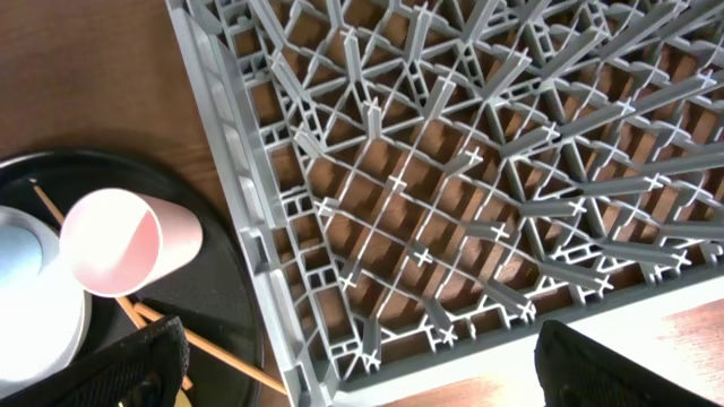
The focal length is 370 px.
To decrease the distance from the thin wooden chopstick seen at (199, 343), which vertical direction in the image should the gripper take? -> down
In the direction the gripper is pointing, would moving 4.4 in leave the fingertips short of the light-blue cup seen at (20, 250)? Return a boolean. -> true
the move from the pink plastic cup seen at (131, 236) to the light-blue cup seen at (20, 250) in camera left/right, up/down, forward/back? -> 4.6 in to the left, then 0.6 in down, then 0.9 in forward
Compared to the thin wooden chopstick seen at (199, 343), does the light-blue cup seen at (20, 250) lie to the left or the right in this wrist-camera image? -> left
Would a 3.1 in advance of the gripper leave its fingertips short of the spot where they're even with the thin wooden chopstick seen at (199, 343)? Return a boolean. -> true
